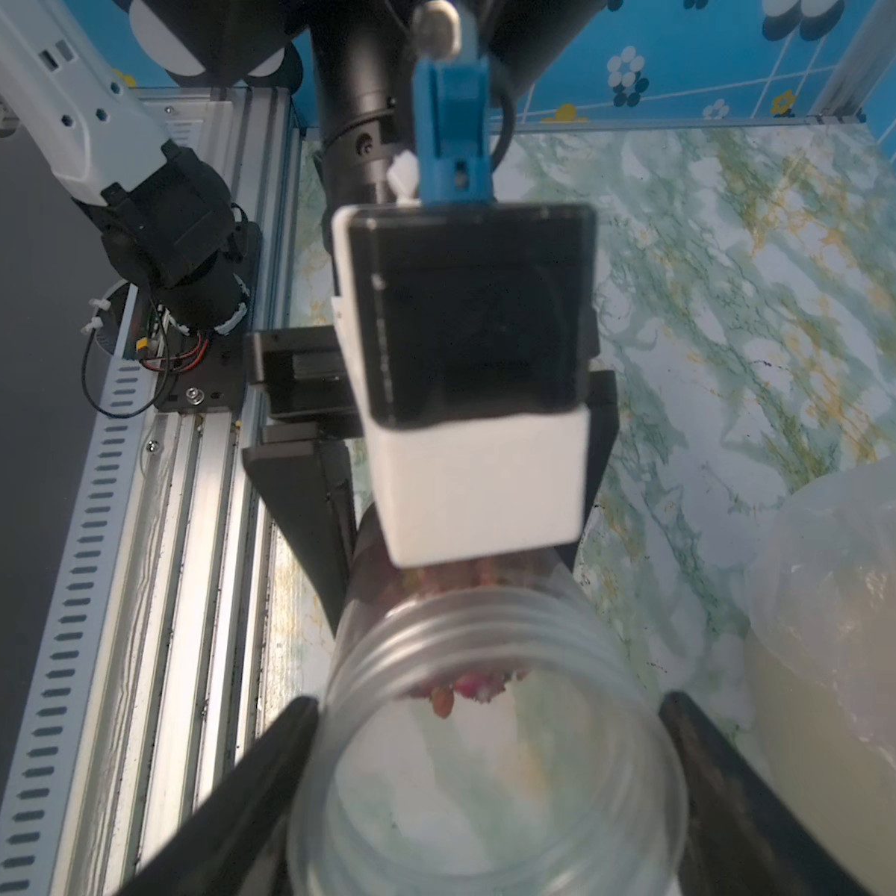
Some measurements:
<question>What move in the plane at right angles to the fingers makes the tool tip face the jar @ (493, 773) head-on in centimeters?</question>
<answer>Right: 0.3 cm; down: 0.2 cm</answer>
